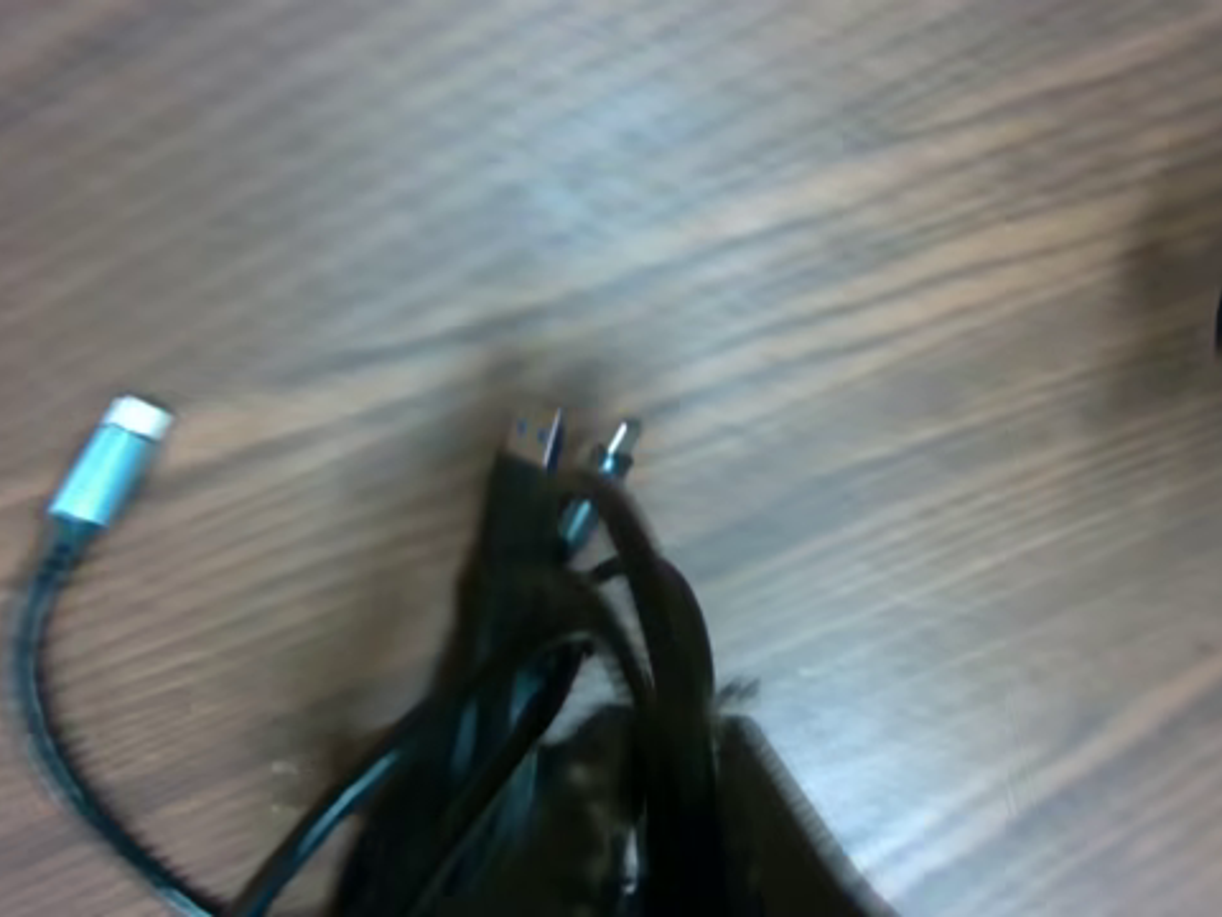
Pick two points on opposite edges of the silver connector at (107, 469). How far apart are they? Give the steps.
True size ~ 3.0 cm
Edge pixels: (76, 520), (149, 404)
Size in pixels = sqrt((149 - 76)**2 + (520 - 404)**2) = 137 px
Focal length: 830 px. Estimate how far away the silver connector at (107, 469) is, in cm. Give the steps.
Depth = focal length * true size / size in pixels = 830 * 3.0 / 137 = 18.2 cm
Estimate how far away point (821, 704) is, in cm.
21.2
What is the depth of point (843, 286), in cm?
19.9
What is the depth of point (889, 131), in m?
0.196
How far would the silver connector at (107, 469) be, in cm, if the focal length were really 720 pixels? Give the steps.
Depth = focal length * true size / size in pixels = 720 * 3.0 / 137 = 15.8 cm
